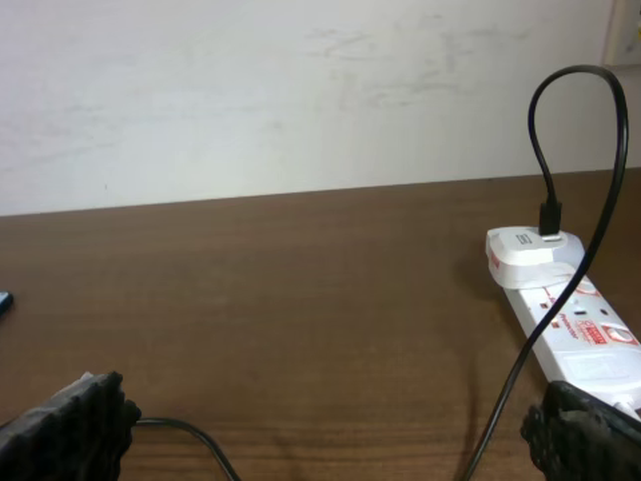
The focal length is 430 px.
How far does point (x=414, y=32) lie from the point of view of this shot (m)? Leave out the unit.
0.524
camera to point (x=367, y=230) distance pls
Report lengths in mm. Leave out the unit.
514
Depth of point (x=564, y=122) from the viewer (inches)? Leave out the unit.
22.3
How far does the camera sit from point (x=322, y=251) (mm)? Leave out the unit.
481
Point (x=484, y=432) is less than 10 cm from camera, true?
nope
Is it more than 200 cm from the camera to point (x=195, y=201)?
nope
